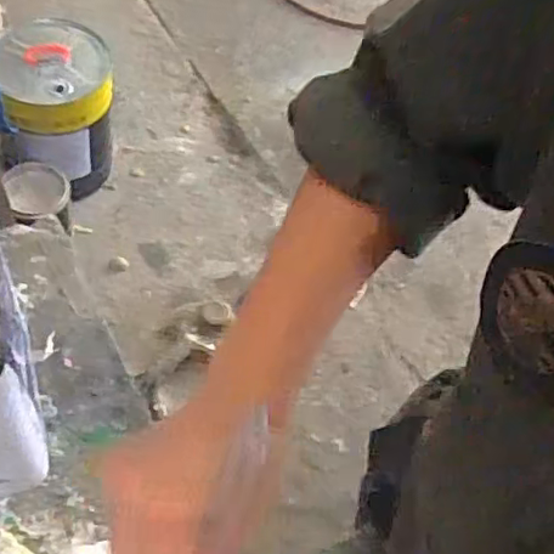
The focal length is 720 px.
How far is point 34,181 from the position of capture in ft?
5.186

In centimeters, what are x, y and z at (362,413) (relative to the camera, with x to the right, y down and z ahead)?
(17.5, 28.2, 152.2)

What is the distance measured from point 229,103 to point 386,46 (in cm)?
169.0

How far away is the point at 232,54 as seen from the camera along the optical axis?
2.078 meters

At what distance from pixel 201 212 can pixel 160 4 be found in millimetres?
785

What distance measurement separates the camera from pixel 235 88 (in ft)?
6.637

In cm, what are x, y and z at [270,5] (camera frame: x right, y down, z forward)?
(-2.2, -78.8, 207.3)

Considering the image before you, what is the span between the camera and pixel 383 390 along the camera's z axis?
1564 millimetres

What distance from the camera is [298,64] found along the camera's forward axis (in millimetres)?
2048

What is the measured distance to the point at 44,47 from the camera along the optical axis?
1521 mm

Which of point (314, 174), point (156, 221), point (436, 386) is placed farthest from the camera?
point (156, 221)

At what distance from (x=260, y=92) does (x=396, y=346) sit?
820 millimetres

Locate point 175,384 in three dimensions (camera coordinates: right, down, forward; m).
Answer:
(-0.164, 0.172, 1.153)

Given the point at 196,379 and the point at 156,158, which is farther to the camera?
the point at 156,158

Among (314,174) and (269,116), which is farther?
(269,116)

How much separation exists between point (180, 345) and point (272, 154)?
0.888 meters

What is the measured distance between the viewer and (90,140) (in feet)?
5.202

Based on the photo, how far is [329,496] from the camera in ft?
4.798

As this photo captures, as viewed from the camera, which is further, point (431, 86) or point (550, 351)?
point (431, 86)

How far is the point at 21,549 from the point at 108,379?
155 mm

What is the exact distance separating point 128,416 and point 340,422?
94.4cm

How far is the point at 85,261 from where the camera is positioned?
1.591 m

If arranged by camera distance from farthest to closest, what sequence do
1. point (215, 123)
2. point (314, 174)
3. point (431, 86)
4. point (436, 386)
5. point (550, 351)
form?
1. point (215, 123)
2. point (436, 386)
3. point (314, 174)
4. point (431, 86)
5. point (550, 351)
